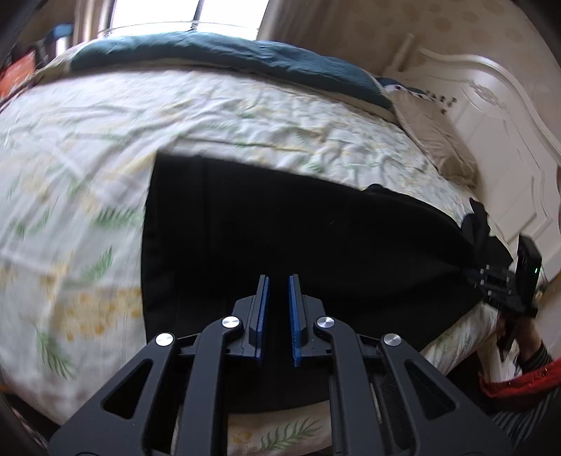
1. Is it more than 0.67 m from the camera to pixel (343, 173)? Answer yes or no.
no
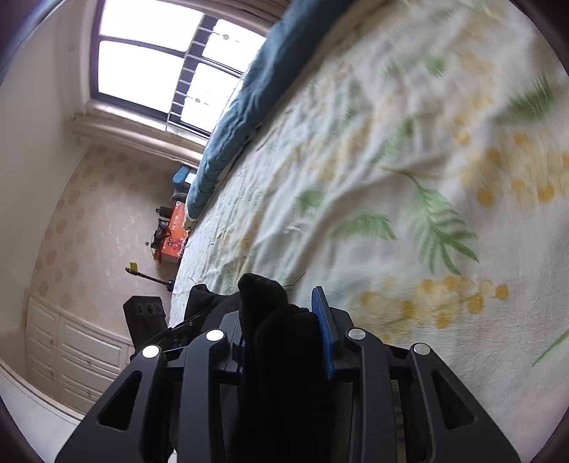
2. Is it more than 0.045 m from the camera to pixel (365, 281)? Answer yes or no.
yes
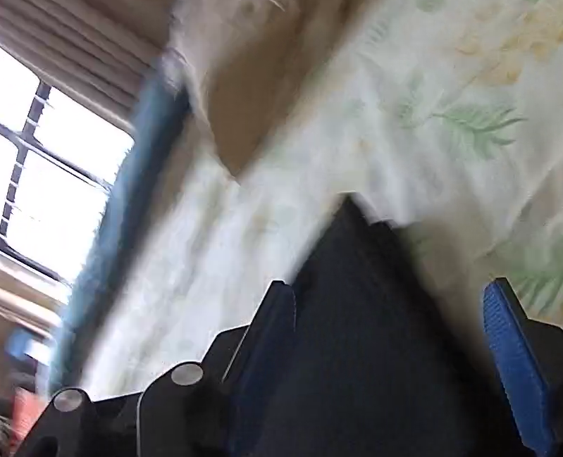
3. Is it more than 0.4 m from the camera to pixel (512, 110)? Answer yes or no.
no
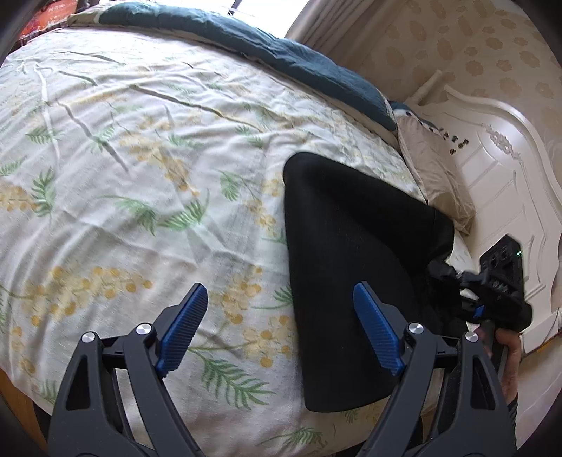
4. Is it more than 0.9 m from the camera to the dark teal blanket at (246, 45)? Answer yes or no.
no
